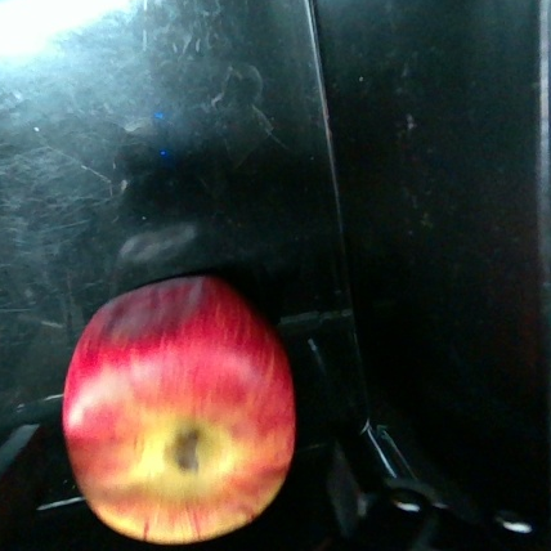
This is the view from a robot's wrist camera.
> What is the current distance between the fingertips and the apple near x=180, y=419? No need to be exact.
About 2in
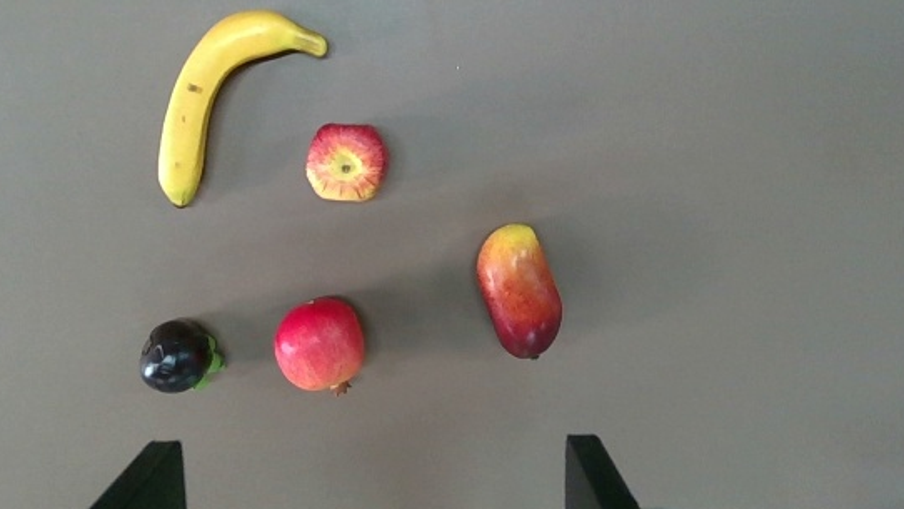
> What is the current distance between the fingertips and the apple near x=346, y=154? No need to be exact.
About 14in
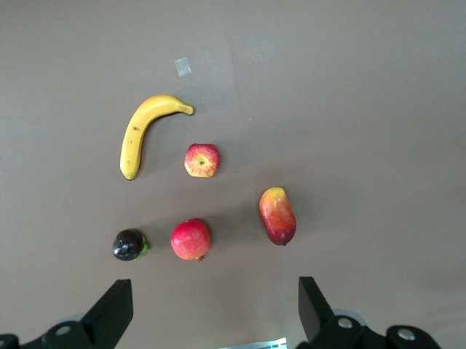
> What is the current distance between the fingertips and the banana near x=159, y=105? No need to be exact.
About 17in
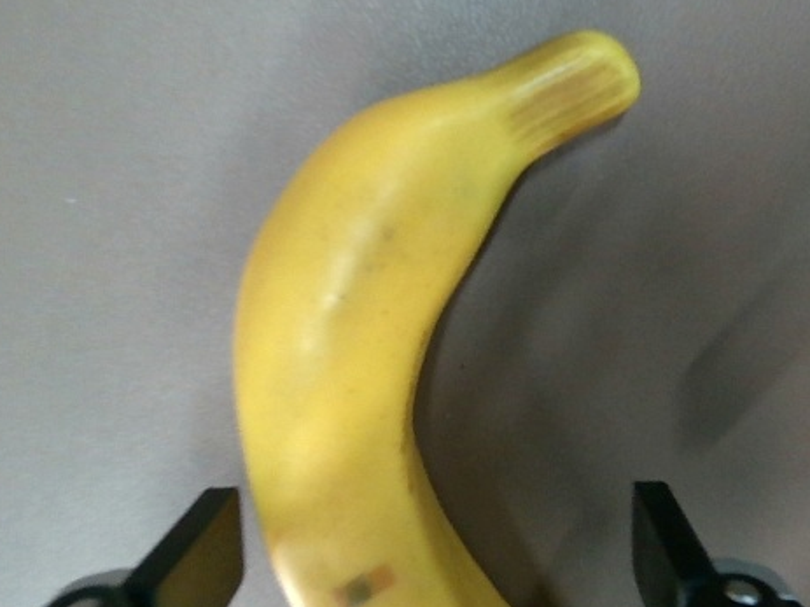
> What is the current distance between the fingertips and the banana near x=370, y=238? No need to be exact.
About 3in
